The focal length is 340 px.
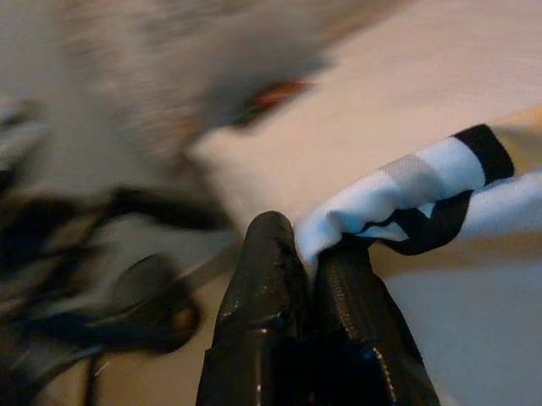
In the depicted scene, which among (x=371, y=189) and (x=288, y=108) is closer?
(x=371, y=189)

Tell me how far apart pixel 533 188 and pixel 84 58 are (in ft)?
3.53

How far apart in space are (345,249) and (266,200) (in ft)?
1.57

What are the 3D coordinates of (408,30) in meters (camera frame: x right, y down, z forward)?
(0.322, -0.398, 0.795)

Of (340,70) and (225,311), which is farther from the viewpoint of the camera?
(340,70)

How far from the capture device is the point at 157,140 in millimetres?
950

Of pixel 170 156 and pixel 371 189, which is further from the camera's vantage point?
pixel 170 156

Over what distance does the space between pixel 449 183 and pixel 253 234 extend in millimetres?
43

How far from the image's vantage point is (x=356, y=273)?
66 mm

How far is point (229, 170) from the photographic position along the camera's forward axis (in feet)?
2.47

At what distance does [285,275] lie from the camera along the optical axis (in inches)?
2.59

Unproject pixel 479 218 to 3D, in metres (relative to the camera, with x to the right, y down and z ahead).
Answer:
(0.045, 0.004, 0.074)

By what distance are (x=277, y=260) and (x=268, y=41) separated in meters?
0.87

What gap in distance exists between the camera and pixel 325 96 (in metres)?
0.74

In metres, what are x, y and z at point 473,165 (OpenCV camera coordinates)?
(0.043, -0.008, 0.073)

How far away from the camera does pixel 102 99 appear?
1.01 meters

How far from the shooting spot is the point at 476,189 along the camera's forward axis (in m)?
0.07

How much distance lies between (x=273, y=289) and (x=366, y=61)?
0.81m

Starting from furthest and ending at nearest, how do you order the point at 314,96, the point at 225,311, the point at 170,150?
the point at 170,150 → the point at 314,96 → the point at 225,311

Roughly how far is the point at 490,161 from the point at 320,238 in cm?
4.0

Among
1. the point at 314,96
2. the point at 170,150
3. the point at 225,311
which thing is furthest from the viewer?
the point at 170,150

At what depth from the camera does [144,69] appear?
3.037ft

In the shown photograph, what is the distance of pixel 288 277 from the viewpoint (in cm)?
6.6
